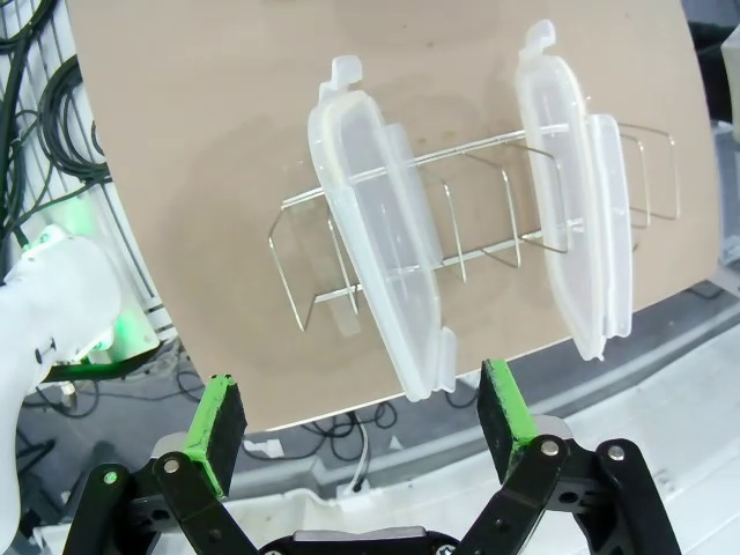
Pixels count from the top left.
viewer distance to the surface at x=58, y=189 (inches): 17.3
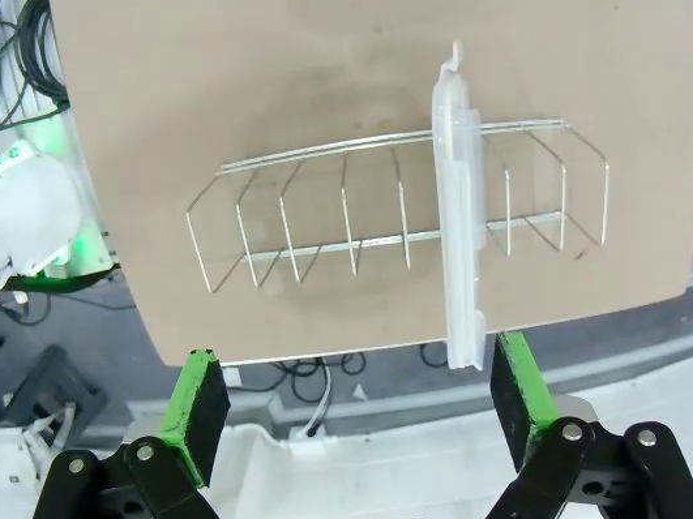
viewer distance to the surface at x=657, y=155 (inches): 14.5
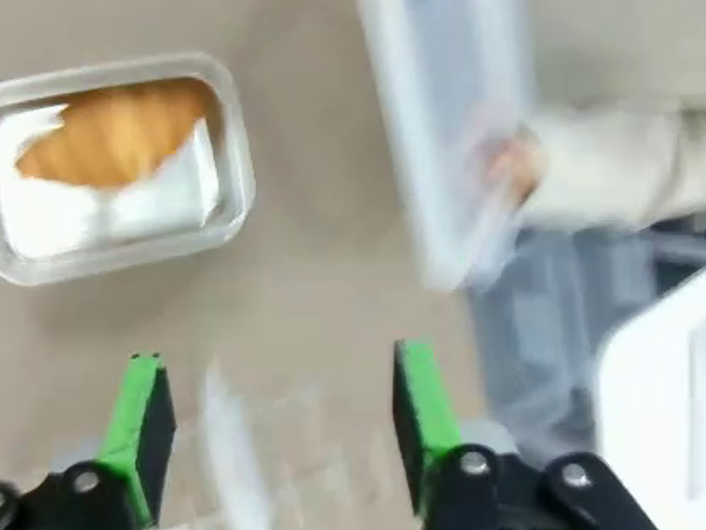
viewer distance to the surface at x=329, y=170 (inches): 19.9
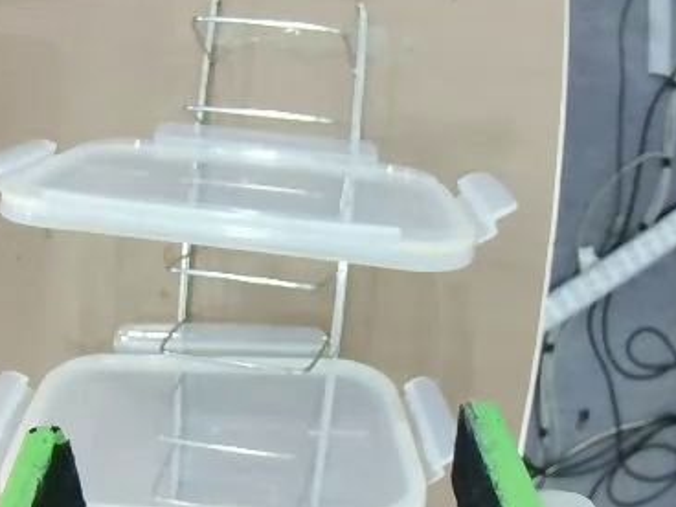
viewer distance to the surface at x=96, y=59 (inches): 14.5
